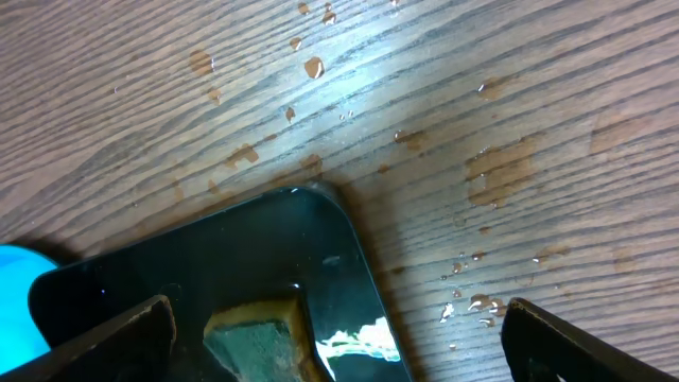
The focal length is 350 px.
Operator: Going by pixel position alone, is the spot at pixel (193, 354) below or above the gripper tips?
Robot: below
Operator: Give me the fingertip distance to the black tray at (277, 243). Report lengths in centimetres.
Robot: approx. 11.2 cm
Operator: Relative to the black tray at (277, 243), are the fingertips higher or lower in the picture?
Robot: lower
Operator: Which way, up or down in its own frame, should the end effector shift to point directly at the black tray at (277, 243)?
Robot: down
